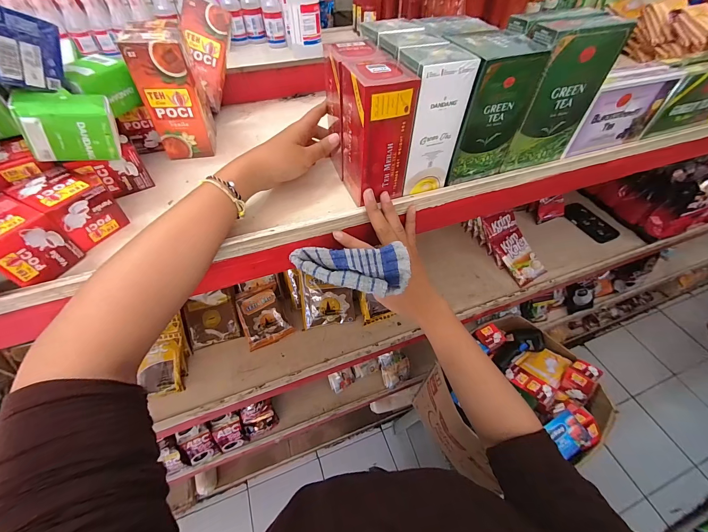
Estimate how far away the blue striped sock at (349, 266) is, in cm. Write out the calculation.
Edges: (291, 263), (409, 255)
Real size ≈ 12.8 cm
Size in pixels = √((409 − 291)² + (263 − 255)²) = 118 px
Focal length ≈ 300 px
Distance = focal length × real size / size in pixels = 300 × 12.8 / 118 = 32.5 cm
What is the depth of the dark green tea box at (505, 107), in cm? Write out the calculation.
Edges: (498, 30), (497, 172)
Real size ≈ 16.6 cm
Size in pixels = √((498 − 497)² + (172 − 30)²) = 142 px
Distance = focal length × real size / size in pixels = 300 × 16.6 / 142 = 35.1 cm
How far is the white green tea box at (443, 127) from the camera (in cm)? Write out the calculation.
Edges: (437, 45), (442, 186)
Real size ≈ 16.0 cm
Size in pixels = √((442 − 437)² + (186 − 45)²) = 141 px
Distance = focal length × real size / size in pixels = 300 × 16.0 / 141 = 34.0 cm
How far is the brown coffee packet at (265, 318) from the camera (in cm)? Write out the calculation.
Edges: (251, 291), (272, 344)
Real size ≈ 13.1 cm
Size in pixels = √((272 − 251)² + (344 − 291)²) = 57 px
Distance = focal length × real size / size in pixels = 300 × 13.1 / 57 = 68.9 cm
